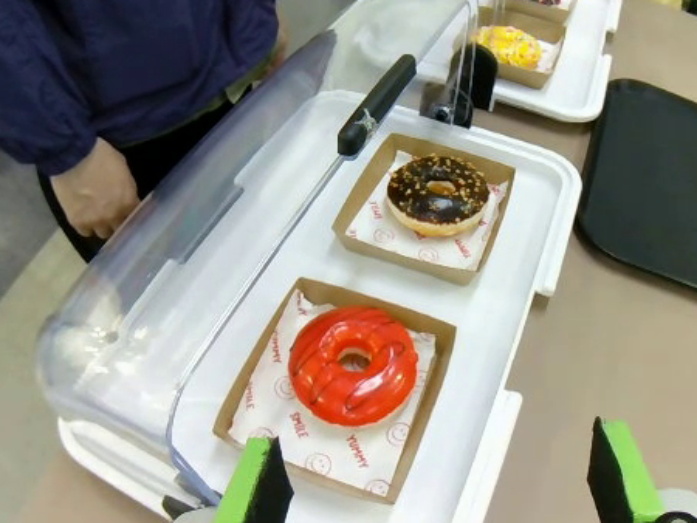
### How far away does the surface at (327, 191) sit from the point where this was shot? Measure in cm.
Maybe 54.2 centimetres.

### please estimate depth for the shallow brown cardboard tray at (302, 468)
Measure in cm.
About 36.0 centimetres from the camera.

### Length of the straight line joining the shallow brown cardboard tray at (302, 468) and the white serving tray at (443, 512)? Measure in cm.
It's about 9.9 centimetres.

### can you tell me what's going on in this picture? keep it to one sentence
a gripper with green and black fingers is over a table with donuts in cardboard trays on white trays with clear covers, and a person in a dark blue top stands nearby.

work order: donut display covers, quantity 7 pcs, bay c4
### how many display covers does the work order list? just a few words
7 pcs

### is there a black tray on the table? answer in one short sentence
yes, there's a black tray on the right side.

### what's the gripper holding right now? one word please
nothing

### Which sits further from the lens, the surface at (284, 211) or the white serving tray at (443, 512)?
The white serving tray at (443, 512), by depth.

